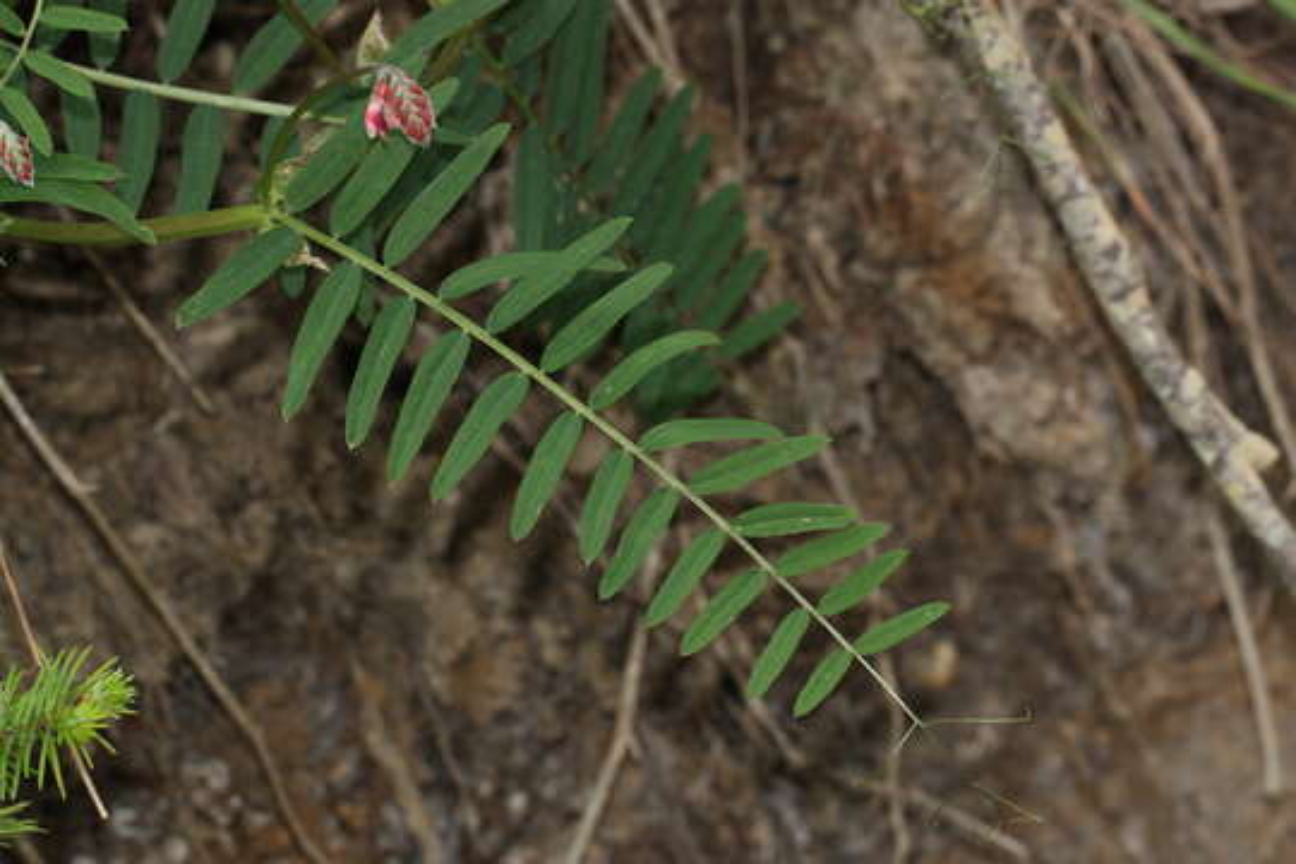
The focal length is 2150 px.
What length does the green leaflet at pixel (390, 176) have in centimetres? Round it. Say it as you would aloud. three centimetres
longest dimension the vine stem at pixel (598, 423)
(in centimetres) Round it. Say it as you would aloud. fourteen centimetres
Tell me how far into the scene the vine stem at pixel (598, 423) sits, measured from the camera. (in centimetres) Round it. Say it as you would aloud. thirty-six centimetres
How distant is the dried stick at pixel (1249, 656) from the green leaflet at pixel (390, 176) in centimetres? Round it. Say it as you would aloud. thirty-one centimetres
